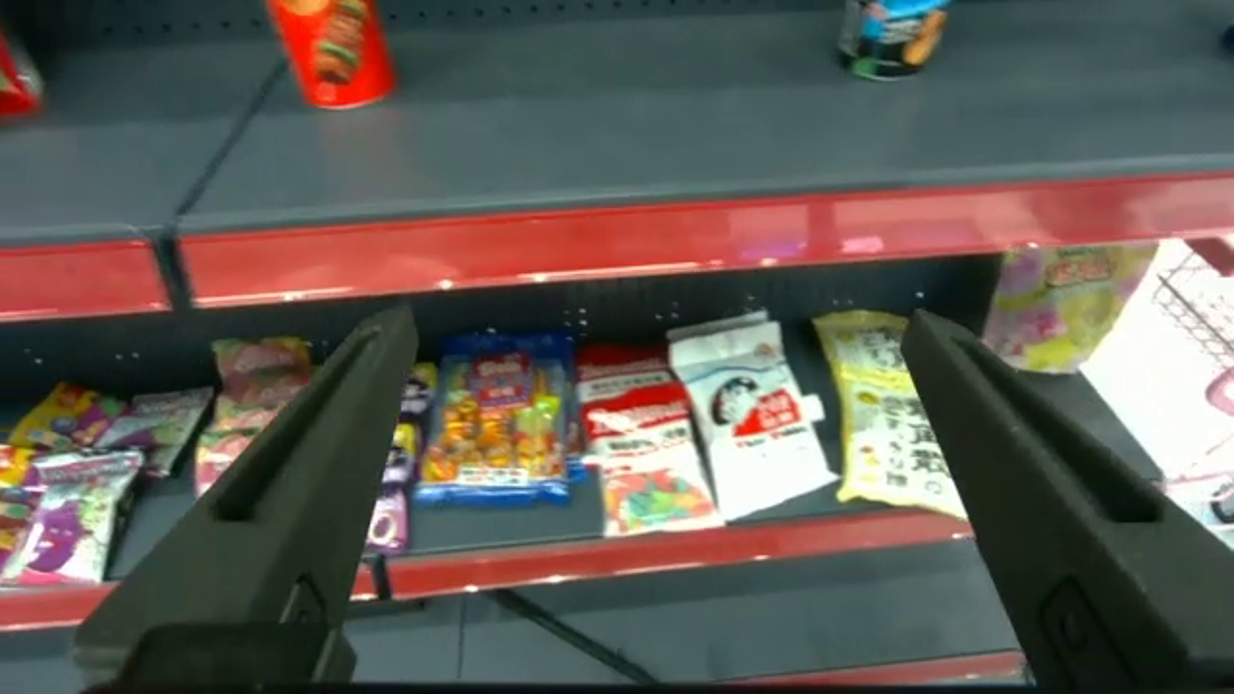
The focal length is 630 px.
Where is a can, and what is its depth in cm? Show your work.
Position in the image: (349, 70)
Edges: (289, 60), (380, 34)
Size in pixels = sqrt((380 - 289)^2 + (60 - 34)^2) = 95 px
Actual size: about 6.5 cm
Depth = focal length * actual size / size in pixels = 630 * 6.5 / 95 = 43.1 cm
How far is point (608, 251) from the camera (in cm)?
36.2
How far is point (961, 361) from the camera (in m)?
0.108
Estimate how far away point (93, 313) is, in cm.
36.4
